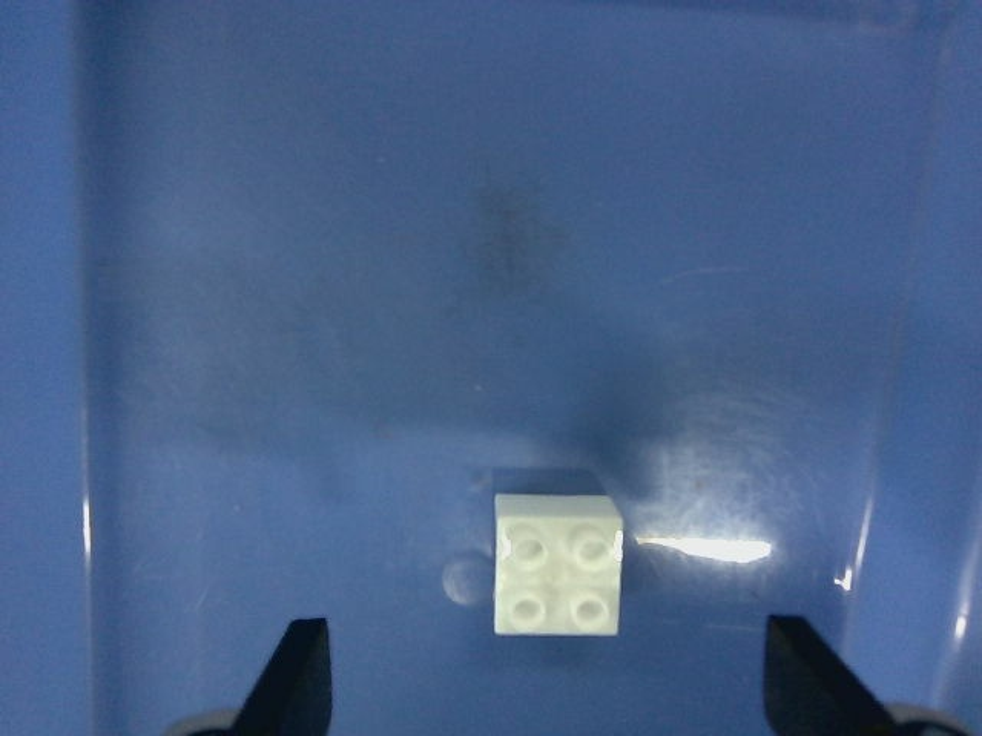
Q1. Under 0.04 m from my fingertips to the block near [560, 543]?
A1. Yep.

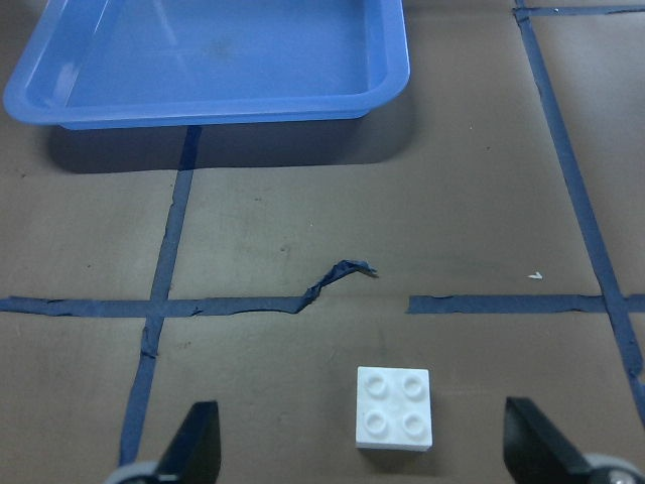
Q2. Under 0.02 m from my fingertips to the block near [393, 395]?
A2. Nope.

